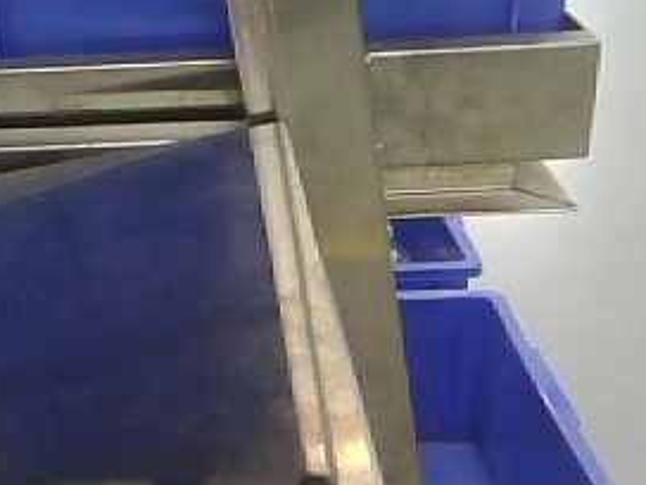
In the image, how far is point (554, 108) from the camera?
0.66m

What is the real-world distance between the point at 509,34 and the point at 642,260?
58.74 inches

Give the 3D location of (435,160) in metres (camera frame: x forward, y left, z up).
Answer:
(0.665, -0.062, 0.045)

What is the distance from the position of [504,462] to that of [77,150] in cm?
85.6

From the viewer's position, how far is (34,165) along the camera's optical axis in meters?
0.61

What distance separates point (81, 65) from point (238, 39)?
0.315 feet

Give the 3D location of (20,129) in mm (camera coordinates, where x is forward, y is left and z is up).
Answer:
(624, 162, 61)

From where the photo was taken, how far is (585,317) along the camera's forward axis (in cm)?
192.5

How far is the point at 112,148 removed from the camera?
0.61 m

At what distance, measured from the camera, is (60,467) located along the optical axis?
1.128ft

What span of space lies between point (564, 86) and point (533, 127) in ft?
0.09

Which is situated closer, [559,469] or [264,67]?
[264,67]

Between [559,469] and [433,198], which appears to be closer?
[433,198]

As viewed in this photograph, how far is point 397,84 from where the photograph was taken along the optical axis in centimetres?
64.1

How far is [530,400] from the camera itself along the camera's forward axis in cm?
125.0

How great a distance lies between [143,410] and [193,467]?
0.04m

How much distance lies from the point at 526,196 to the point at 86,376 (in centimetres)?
35.8

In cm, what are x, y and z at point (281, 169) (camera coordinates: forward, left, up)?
(54.0, 1.8, 3.3)

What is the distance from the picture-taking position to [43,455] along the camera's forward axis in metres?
0.35

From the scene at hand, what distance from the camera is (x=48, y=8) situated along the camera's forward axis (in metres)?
0.63
